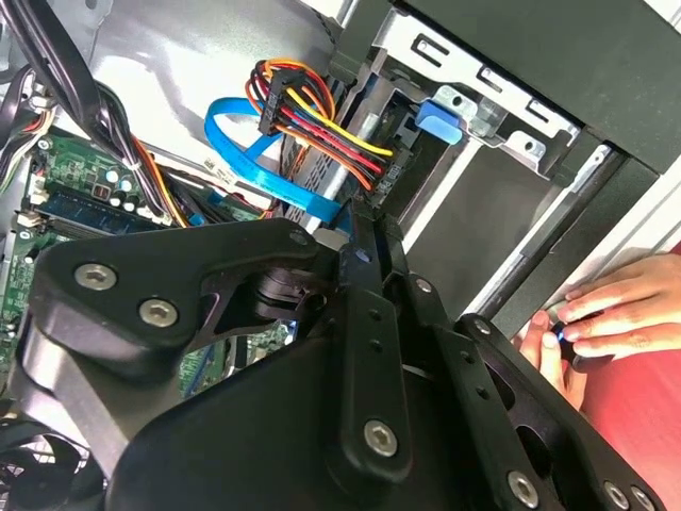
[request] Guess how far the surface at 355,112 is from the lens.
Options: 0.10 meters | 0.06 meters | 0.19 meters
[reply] 0.19 meters
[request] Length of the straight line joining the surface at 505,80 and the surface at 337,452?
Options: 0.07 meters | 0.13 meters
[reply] 0.13 meters
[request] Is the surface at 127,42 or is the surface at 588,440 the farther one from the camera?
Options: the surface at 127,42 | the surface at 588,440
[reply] the surface at 127,42
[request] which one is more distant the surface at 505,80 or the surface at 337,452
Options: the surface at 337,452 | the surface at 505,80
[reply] the surface at 505,80
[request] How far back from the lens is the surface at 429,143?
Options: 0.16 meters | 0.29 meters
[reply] 0.16 meters
